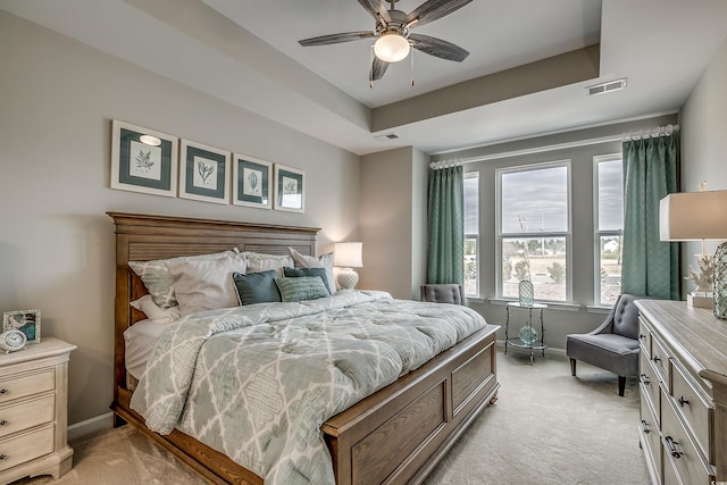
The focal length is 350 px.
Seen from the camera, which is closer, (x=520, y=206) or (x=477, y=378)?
(x=477, y=378)

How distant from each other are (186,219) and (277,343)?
177 cm

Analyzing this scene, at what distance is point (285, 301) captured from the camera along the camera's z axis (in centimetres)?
280

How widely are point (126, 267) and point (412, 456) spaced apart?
2371 millimetres

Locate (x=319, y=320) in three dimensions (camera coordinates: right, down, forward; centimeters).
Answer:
(-30, 53, 236)

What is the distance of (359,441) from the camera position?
4.69 ft

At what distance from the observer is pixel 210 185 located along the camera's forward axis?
3.31 m

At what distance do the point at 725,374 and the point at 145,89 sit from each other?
12.1 feet

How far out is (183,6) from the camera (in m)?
2.34

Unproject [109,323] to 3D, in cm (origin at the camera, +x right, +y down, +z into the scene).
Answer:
(-191, 61, 262)

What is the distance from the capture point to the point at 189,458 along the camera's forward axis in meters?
1.83

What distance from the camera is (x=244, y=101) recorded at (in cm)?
342

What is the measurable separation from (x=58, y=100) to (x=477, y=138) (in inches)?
164

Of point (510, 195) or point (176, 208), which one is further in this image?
point (510, 195)

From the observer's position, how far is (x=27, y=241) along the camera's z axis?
2.26 metres

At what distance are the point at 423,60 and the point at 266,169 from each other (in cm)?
194

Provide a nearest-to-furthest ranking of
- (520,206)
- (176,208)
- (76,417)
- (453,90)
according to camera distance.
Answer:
(76,417), (176,208), (453,90), (520,206)

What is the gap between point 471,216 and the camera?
16.2ft

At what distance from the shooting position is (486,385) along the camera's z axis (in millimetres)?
2773

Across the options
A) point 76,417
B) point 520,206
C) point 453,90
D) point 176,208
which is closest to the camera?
point 76,417

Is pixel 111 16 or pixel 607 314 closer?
pixel 111 16

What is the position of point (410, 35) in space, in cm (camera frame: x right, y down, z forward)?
(31, -135, 228)

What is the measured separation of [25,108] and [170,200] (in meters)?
1.05
